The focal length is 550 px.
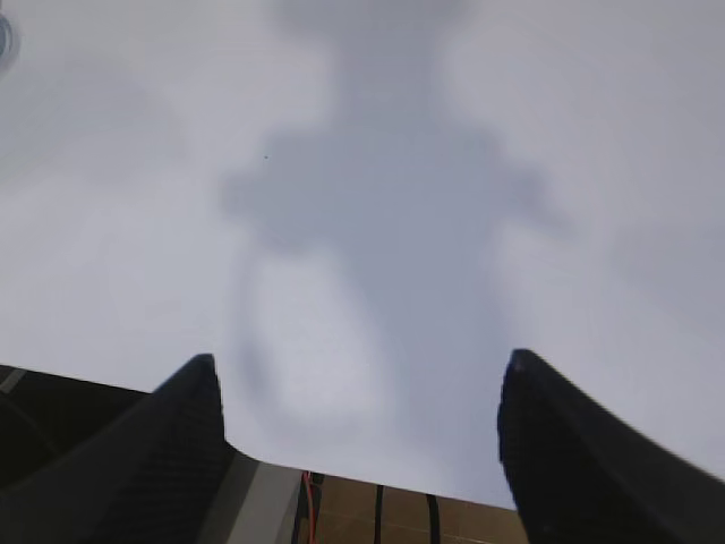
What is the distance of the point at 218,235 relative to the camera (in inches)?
11.33

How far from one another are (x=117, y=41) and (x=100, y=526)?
27.5 cm

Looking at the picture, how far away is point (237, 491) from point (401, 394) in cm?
50.7

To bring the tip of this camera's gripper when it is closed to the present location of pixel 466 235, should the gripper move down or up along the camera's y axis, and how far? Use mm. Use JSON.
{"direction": "up", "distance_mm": 33}

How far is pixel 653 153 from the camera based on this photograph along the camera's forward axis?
293 mm

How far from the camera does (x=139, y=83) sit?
28.4 centimetres

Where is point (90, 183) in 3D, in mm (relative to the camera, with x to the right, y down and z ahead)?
(-140, -34, 285)

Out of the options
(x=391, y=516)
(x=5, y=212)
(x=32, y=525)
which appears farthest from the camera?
(x=391, y=516)

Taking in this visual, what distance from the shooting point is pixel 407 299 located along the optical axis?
0.957 ft

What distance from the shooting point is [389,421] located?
0.293 m

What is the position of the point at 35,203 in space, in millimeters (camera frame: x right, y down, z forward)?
(-167, -24, 285)

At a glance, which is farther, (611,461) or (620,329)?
(620,329)

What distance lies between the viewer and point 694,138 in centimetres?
29.3

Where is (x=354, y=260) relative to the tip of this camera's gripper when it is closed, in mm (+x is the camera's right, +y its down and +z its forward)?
(-5, -20, 169)

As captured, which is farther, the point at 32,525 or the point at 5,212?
the point at 5,212

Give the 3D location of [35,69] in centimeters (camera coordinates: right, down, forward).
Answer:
(-16.6, -9.1, 28.3)

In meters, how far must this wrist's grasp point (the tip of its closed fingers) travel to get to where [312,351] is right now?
0.174

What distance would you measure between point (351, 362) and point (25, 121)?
206 millimetres

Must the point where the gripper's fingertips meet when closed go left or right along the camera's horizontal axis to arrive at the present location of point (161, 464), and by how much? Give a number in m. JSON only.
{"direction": "left", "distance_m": 0.030}

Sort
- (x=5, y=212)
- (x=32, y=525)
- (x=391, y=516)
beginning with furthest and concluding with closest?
(x=391, y=516), (x=5, y=212), (x=32, y=525)

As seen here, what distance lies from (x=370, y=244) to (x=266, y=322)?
0.068 meters

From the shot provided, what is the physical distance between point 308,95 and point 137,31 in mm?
92

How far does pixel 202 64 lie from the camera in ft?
0.935

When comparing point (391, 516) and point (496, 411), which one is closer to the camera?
point (496, 411)

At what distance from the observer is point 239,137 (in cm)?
28.7

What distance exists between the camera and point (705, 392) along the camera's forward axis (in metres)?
0.298

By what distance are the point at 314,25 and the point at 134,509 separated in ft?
0.849
